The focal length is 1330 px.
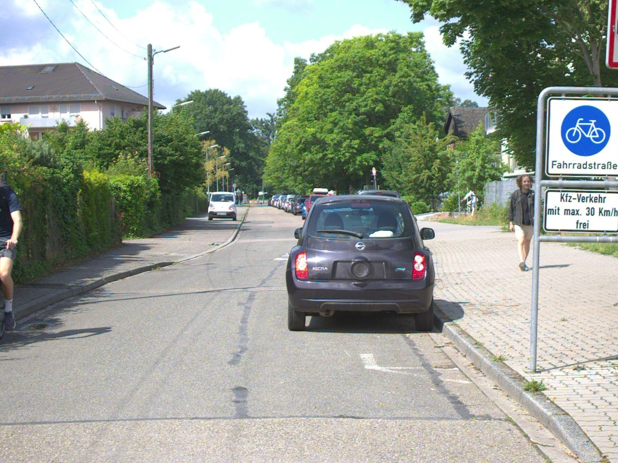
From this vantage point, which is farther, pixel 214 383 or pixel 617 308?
pixel 617 308

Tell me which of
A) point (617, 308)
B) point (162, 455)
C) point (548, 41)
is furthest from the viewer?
point (548, 41)

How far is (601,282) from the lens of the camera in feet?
65.1

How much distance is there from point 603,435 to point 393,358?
445 cm

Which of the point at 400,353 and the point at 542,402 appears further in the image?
the point at 400,353

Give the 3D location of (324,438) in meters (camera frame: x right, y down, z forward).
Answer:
(0.09, 1.24, 8.05)

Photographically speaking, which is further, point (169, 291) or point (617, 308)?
point (169, 291)

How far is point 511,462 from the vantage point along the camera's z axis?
24.4ft

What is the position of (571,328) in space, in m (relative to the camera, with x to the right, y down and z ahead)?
(2.65, 0.97, 13.40)

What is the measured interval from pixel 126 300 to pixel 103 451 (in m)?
12.4

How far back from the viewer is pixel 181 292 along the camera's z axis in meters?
21.7

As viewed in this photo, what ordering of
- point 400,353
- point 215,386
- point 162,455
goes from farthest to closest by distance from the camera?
1. point 400,353
2. point 215,386
3. point 162,455

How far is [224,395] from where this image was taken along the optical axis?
32.2 feet

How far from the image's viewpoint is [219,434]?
821cm

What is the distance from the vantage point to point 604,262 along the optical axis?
24.9 meters

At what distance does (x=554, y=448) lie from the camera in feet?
25.8

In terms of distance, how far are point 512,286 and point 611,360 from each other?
31.0 ft

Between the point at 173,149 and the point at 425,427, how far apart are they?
50.3 metres

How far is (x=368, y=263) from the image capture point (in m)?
14.4

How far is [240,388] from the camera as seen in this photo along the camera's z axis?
10.3m

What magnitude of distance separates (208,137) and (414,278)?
154 feet

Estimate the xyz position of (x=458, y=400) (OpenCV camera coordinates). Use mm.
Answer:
(1080, 1209, 9576)

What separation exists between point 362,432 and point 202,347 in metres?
5.30
